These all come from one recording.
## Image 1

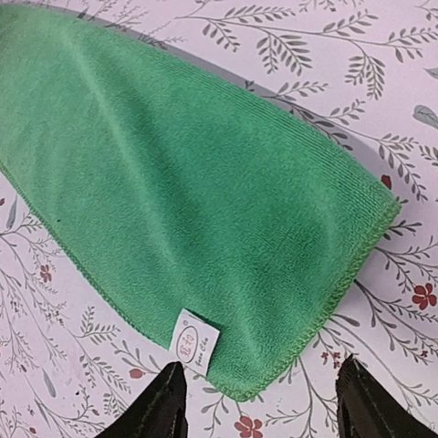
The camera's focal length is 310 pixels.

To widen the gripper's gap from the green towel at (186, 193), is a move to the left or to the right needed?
right

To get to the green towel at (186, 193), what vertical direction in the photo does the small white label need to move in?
up

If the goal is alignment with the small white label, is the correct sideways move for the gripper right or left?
left

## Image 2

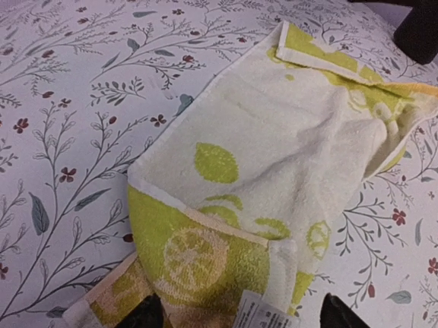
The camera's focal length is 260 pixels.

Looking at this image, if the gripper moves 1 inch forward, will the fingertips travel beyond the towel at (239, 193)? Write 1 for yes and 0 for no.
0

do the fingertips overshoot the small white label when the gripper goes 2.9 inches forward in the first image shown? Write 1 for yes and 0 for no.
1

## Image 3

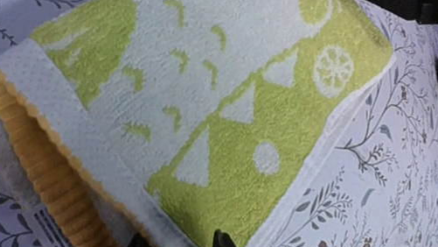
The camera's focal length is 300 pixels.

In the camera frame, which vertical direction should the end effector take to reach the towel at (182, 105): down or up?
up

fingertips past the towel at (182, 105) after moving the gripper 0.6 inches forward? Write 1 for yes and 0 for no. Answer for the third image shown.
0

